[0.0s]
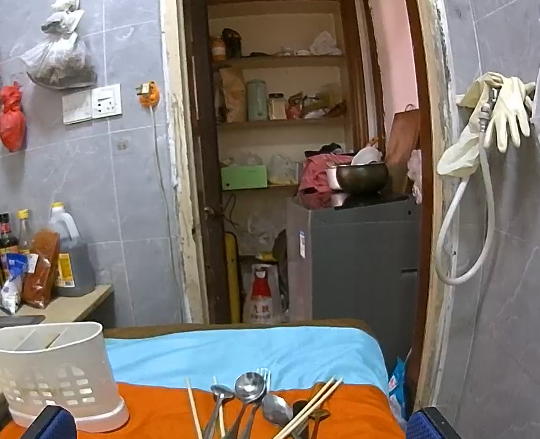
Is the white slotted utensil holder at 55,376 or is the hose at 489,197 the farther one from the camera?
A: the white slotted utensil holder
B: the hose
B: the hose
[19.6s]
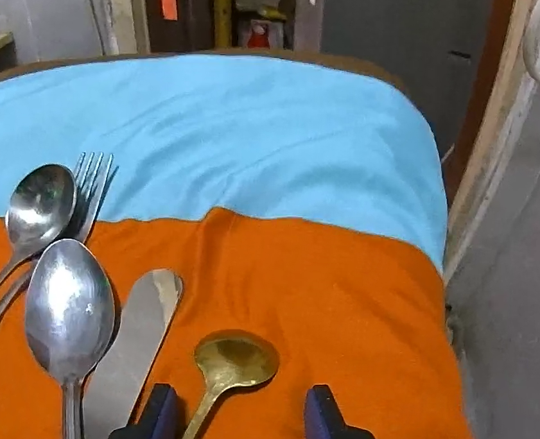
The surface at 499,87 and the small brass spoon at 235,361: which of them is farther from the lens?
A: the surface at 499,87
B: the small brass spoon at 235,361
A: the surface at 499,87
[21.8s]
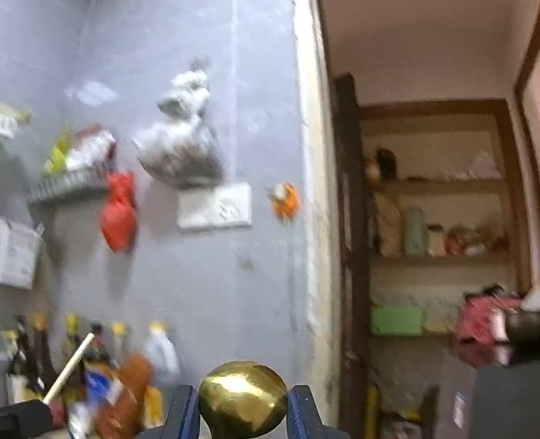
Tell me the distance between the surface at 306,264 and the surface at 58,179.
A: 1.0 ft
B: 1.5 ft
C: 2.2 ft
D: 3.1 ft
C: 2.2 ft
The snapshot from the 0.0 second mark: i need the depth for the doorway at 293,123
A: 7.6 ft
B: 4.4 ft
A: 7.6 ft
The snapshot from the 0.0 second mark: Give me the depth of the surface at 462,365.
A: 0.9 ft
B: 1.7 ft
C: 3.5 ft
C: 3.5 ft
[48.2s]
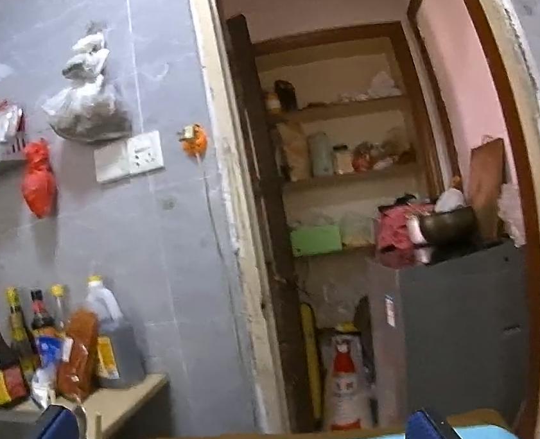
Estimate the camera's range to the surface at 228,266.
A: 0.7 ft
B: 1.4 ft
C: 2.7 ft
C: 2.7 ft
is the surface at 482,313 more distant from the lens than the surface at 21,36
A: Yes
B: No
A: Yes
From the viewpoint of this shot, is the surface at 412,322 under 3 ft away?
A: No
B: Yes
A: No
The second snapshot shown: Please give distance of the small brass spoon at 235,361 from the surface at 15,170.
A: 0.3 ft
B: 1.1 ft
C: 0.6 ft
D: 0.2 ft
C: 0.6 ft
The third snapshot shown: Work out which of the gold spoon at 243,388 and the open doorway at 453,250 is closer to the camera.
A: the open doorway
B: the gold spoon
B: the gold spoon
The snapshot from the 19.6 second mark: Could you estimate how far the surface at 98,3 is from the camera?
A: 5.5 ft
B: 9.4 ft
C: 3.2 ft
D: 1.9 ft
D: 1.9 ft
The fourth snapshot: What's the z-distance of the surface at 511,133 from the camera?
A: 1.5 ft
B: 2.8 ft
B: 2.8 ft
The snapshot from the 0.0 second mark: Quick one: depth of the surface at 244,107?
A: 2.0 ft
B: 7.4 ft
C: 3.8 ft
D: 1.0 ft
B: 7.4 ft
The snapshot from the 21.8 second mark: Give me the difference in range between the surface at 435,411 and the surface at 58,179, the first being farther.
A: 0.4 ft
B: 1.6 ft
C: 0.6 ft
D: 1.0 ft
B: 1.6 ft
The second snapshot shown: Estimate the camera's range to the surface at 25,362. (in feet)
0.4 ft
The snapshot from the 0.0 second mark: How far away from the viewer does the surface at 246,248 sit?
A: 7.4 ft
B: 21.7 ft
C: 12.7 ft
A: 7.4 ft
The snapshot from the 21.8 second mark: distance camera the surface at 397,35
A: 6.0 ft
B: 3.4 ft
A: 6.0 ft
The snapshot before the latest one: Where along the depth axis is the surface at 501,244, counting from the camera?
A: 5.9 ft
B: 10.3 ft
A: 5.9 ft
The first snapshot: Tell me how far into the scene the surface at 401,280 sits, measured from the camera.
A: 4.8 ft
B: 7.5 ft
A: 4.8 ft
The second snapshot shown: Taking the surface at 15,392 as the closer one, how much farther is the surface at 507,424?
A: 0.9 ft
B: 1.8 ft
B: 1.8 ft
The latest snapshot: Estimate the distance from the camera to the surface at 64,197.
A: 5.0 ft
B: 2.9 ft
B: 2.9 ft
